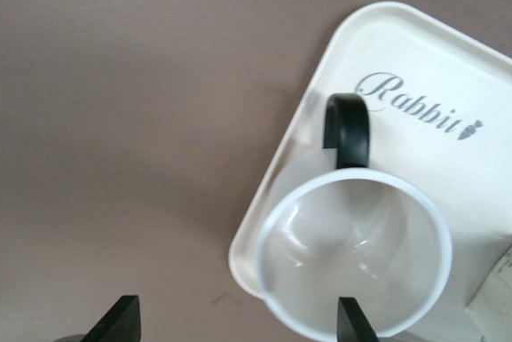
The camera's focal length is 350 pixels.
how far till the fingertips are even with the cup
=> 3.5 inches
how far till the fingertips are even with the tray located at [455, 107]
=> 2.8 inches
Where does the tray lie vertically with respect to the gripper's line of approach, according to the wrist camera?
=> Up by 4.3 inches
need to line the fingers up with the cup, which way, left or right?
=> Right
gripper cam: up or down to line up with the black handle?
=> Up
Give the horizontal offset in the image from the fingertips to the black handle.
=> Right by 2.0 inches
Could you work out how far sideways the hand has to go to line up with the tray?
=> Right by 5.5 inches
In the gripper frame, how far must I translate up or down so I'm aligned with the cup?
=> Up by 0.9 inches
